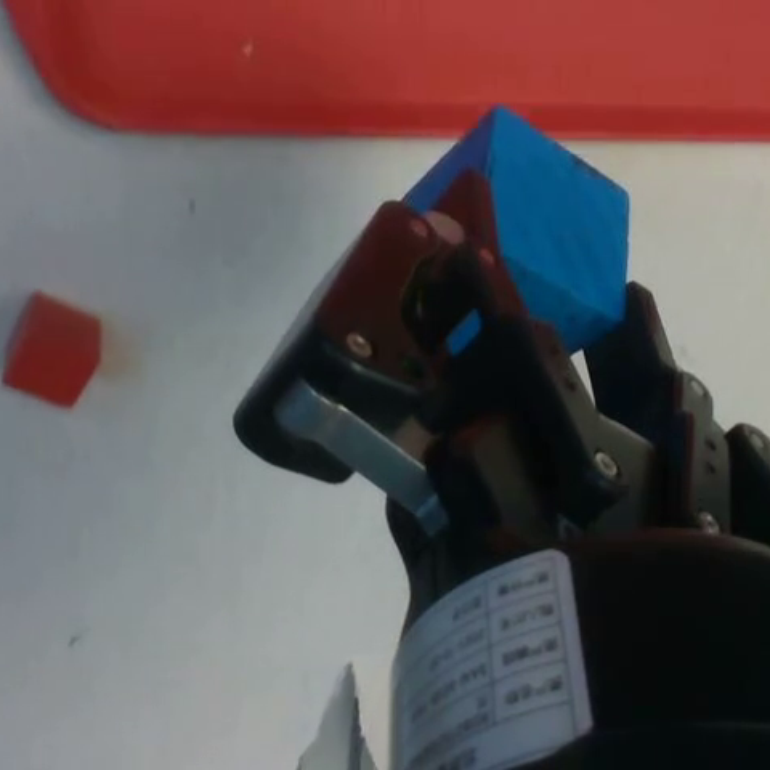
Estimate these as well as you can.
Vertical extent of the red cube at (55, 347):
2.9 cm
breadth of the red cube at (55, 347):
3.5 cm
